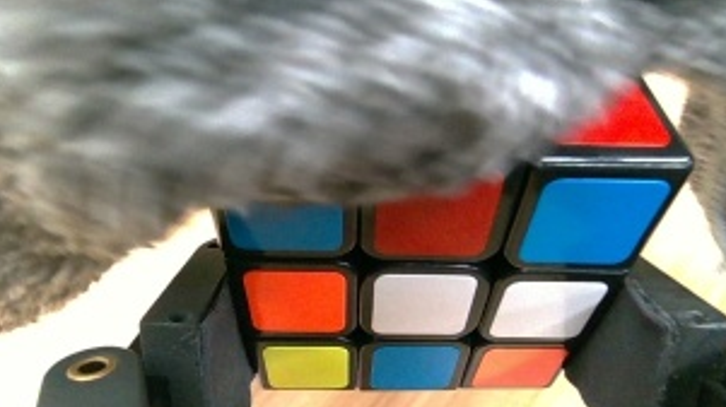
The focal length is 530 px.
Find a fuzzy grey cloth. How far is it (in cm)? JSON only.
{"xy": [206, 104], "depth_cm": 4.9}
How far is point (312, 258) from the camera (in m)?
0.080
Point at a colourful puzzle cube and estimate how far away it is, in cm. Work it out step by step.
Position in the image: (423, 290)
Edges: (247, 341), (662, 214)
Span in the image = √((662 − 247)² + (341 − 214)²) = 434 px
Physical span ≈ 6.9 cm
Depth = focal length × physical span ÷ span in the image = 530 × 6.9 ÷ 434 = 8.4 cm
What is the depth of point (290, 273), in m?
0.081
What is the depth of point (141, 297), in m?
0.172
